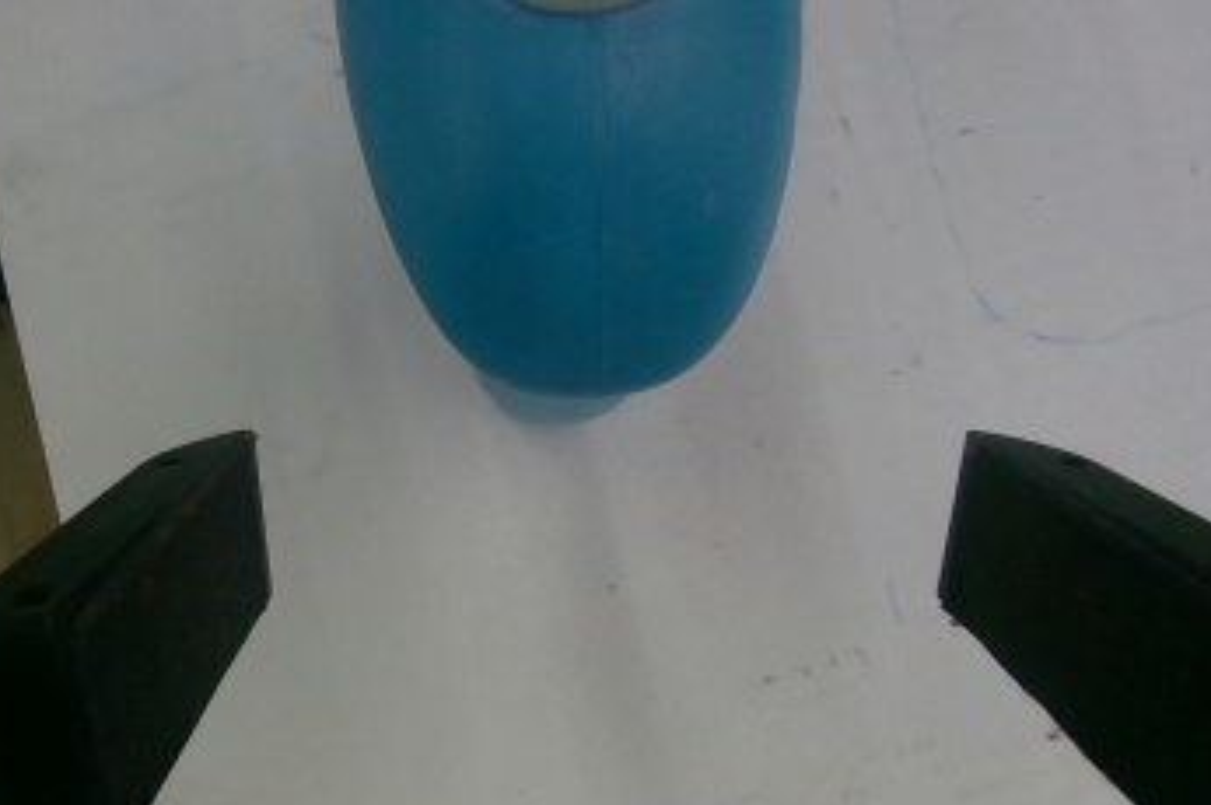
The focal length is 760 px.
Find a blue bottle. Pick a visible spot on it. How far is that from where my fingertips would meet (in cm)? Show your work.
Where the fingertips would meet: pixel (591, 463), depth ≈ 11.2 cm
Blue bottle: pixel (575, 124), depth ≈ 7.4 cm
Ahead = object depth - fingertip depth = 7.4 - 11.2 = -3.8 cm
Right of the fingertips ≈ -0.4 cm
Down from the fingertips ≈ -3.5 cm
Total distance = √(ahead² + right² + down²) = √((-3.8)² + (-0.4)² + (-3.5)²) = 5.2 cm
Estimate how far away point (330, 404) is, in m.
0.242
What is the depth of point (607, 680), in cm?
23.9
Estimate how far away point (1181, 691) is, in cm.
6.4
